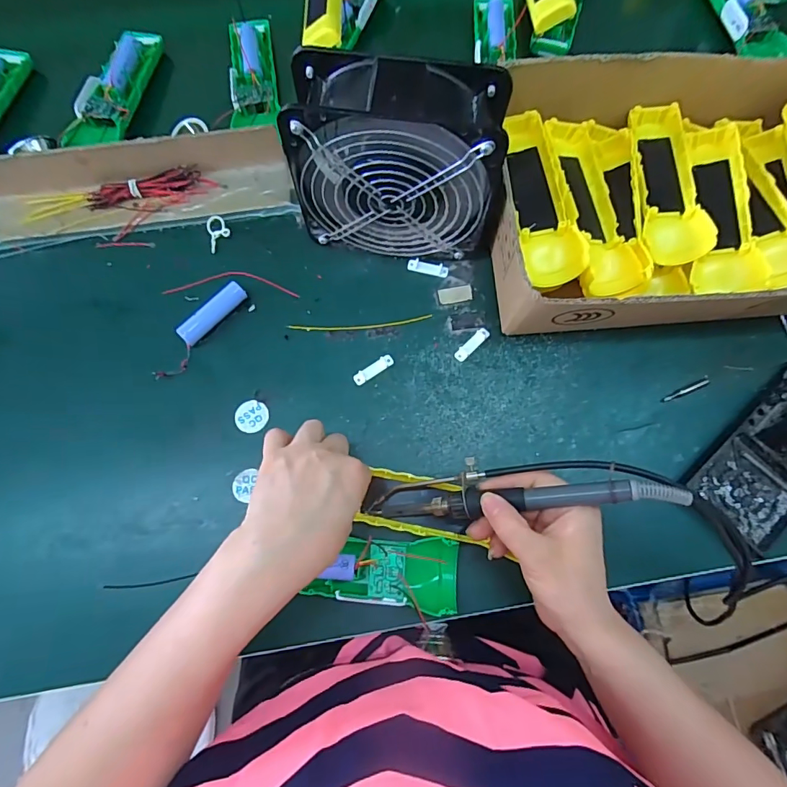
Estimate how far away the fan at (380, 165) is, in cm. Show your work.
Edges: (282, 145), (507, 145)
Real size ~ 17.8 cm
Apparent size = 507 - 282 = 225 px
Focal length ~ 460 px
Distance from the camera = focal length * real size / apparent size = 460 * 17.8 / 225 = 36.4 cm
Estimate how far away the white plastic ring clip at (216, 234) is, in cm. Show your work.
Edges: (208, 218), (215, 253)
Real size ~ 3.3 cm
Apparent size = sqrt((215 - 208)**2 + (253 - 218)**2) = 36 px
Distance from the camera = focal length * real size / apparent size = 460 * 3.3 / 36 = 42.2 cm
